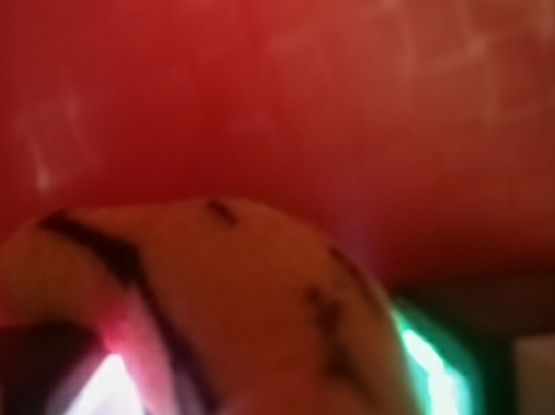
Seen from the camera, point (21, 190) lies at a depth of 5.9 centimetres.
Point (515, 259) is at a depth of 6.2 centimetres.
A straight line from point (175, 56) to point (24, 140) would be 2.3 centimetres long.
